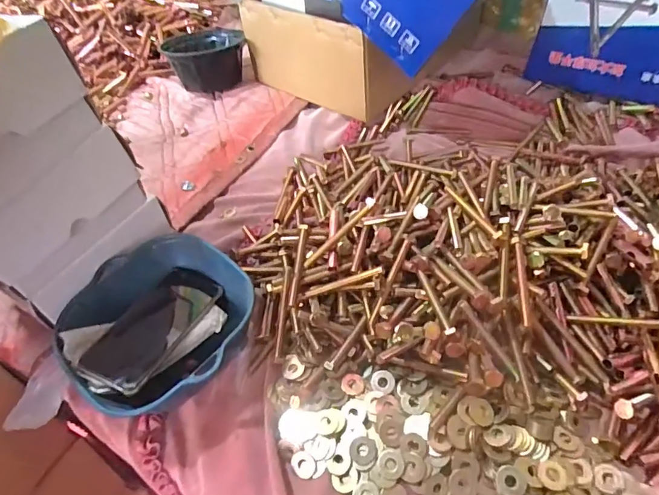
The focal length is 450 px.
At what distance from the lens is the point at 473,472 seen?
41.0 centimetres

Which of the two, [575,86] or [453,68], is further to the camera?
[453,68]

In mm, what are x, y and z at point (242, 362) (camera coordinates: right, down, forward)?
(-96, 126, 498)

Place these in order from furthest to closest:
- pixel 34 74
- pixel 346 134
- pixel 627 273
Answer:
1. pixel 346 134
2. pixel 627 273
3. pixel 34 74

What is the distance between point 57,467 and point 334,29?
2.264ft

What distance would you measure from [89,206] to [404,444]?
1.288 ft

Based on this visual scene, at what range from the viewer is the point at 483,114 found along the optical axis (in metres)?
0.778

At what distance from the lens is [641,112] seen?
0.720m

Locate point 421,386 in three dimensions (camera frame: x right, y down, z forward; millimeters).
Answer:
(92, 139, 454)

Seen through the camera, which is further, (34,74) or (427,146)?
(427,146)

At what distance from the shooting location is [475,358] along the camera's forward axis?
44.5 centimetres

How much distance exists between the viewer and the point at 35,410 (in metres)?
0.413

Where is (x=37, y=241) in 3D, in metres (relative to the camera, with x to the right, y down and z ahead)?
(-0.283, -0.006, 0.438)

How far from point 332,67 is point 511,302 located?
471mm

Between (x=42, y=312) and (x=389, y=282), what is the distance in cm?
36.1

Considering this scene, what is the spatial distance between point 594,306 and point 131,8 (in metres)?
1.020

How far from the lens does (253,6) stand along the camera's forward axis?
770mm

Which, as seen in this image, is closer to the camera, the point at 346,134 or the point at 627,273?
the point at 627,273

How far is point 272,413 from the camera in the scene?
1.504 feet

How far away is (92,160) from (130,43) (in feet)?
2.015

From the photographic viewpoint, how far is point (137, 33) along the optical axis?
3.126ft

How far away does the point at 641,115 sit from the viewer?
0.718 meters

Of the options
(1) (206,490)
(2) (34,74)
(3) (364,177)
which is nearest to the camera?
(2) (34,74)
